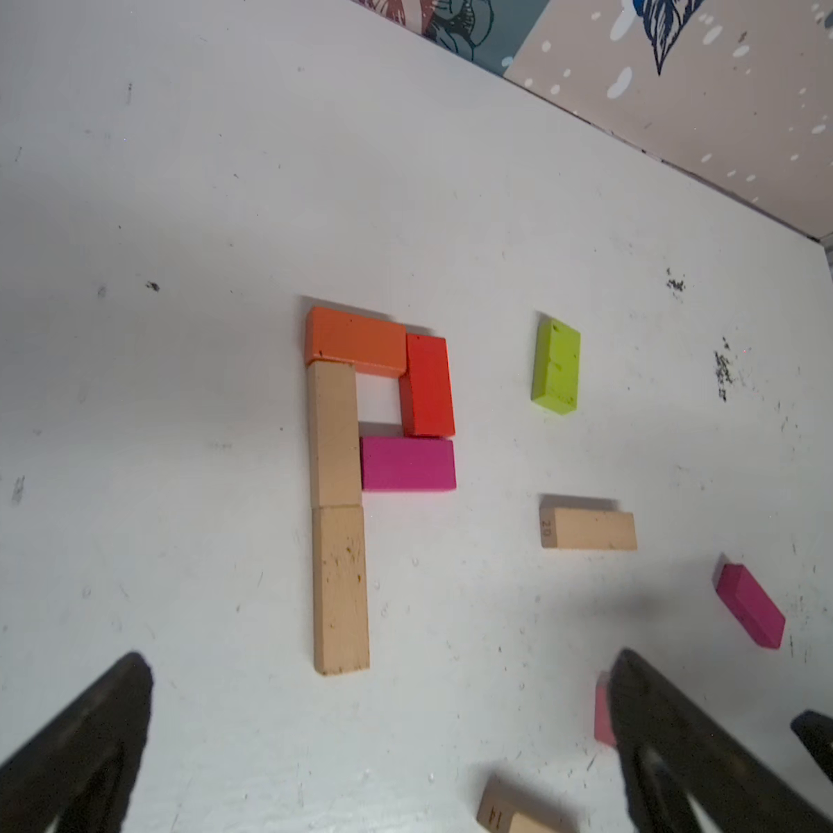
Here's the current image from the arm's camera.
Input: How far must you still advance to be level with the stem at (x=335, y=462) (cm)? Tell me briefly.
Output: 15.0 cm more.
Input: Lateral offset direction of the stem at (x=335, y=462) relative to the TCP: left or right? Tell me briefly.
Output: Left.
